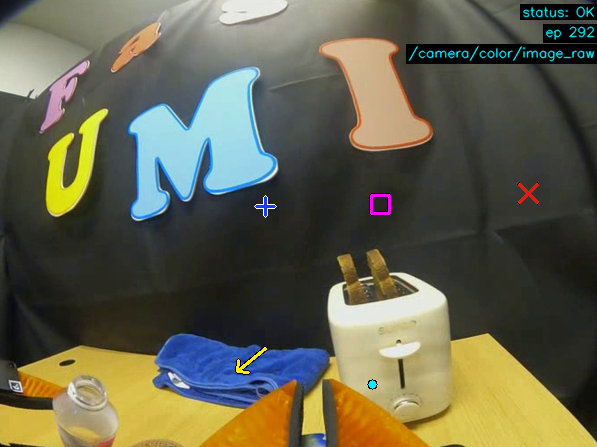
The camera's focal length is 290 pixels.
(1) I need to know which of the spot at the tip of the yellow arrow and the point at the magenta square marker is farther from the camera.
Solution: the point at the magenta square marker
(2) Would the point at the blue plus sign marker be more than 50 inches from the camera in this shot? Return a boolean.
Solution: false
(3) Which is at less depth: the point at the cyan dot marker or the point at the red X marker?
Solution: the point at the cyan dot marker
